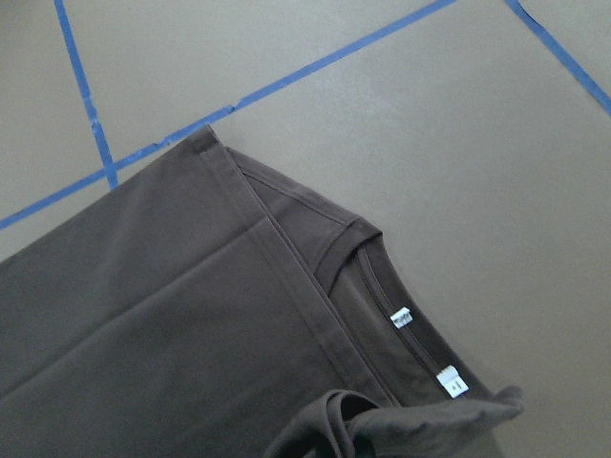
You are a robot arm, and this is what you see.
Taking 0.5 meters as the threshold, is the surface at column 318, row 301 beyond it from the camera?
nope

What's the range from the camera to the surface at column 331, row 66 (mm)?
The depth of the surface at column 331, row 66 is 407 millimeters.

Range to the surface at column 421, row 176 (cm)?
The surface at column 421, row 176 is at a depth of 35.2 centimeters.

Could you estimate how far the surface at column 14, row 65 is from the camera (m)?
In camera coordinates, the surface at column 14, row 65 has a depth of 0.486 meters.

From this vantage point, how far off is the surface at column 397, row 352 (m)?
The distance from the camera to the surface at column 397, row 352 is 0.306 meters.

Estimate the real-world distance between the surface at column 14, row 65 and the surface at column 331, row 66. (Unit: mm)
The segment joining the surface at column 14, row 65 and the surface at column 331, row 66 has a length of 356 millimeters.

